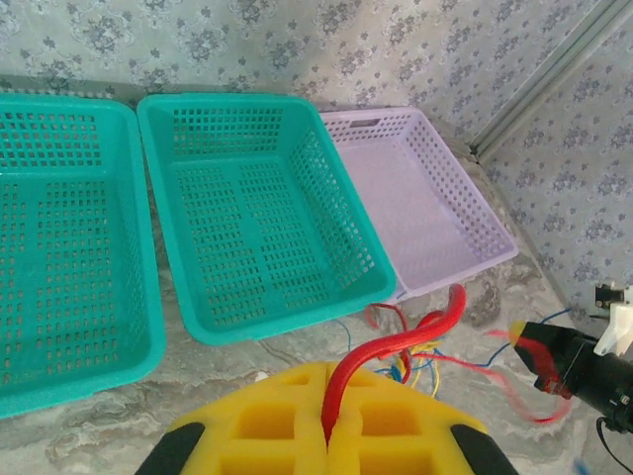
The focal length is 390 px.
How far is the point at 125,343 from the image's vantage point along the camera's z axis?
0.445 m

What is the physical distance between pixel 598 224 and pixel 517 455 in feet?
1.489

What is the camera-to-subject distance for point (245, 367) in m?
0.482

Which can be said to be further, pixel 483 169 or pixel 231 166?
pixel 483 169

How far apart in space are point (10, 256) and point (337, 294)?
41.2 cm

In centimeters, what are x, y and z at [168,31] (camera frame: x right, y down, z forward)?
(-19.2, -26.1, 48.5)

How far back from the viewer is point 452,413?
0.066 meters

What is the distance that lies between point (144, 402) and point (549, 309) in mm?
684

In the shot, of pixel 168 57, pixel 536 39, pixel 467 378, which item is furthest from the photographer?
pixel 536 39

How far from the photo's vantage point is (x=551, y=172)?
2.614ft

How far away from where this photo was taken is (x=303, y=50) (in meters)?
0.569

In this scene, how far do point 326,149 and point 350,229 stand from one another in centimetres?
12.7

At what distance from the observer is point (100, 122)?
0.492m

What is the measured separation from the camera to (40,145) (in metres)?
0.488

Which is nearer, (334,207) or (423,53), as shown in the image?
(334,207)

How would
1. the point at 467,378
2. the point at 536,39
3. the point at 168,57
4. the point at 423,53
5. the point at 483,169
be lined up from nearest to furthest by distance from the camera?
1. the point at 168,57
2. the point at 467,378
3. the point at 423,53
4. the point at 536,39
5. the point at 483,169

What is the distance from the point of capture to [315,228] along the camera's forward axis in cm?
61.3

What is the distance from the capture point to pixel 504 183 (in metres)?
0.898

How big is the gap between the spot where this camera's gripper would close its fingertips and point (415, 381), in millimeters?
503

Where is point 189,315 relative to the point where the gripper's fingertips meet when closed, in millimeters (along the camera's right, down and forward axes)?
(-133, 42, 294)

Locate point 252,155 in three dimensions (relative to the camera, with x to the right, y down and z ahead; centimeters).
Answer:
(-11.5, -13.8, 65.1)

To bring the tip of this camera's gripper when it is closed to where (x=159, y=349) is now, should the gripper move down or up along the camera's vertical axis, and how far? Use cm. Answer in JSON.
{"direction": "down", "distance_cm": 6.9}

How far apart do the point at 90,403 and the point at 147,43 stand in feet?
1.420

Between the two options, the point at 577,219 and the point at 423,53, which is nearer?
the point at 423,53

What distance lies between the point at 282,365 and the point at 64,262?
297 mm

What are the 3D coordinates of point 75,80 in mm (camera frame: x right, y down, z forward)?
(-322, -206, 503)

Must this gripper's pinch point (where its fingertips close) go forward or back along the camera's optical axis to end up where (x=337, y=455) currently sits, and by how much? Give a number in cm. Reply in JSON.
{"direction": "back", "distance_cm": 3.7}
